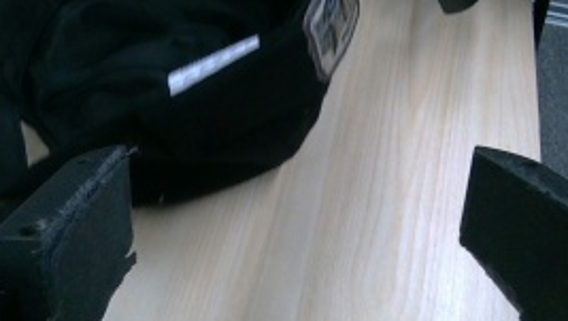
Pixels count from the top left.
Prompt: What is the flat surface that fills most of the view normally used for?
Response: It looks like a tabletop, which is normally used for putting things on.

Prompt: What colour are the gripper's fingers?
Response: The gripper's fingers are black or very dark grey.

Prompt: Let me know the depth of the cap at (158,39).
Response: Close to 0.249 metres.

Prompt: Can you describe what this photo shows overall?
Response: A dark fabric item with a pale strip on it, possibly a cap, lies on a wood-grain surface towards the upper left. Two dark gripper fingers come in from the left and right edges. A bit of grey floor shows at the far right.

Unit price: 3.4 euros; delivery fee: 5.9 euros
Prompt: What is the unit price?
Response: The unit price is 3.4 euros.

